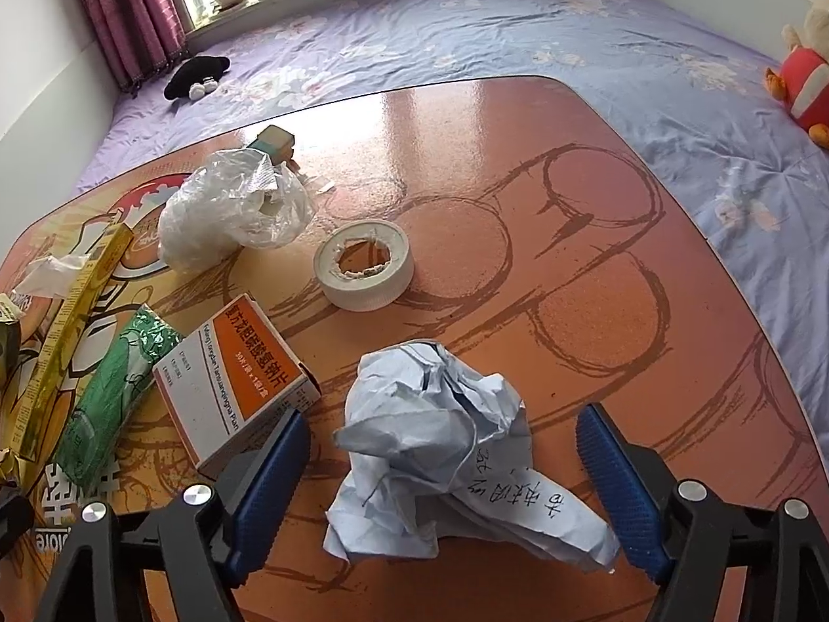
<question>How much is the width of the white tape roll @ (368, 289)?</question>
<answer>about 3.7 cm</answer>
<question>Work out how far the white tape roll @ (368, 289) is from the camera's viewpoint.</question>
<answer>about 14.4 cm</answer>
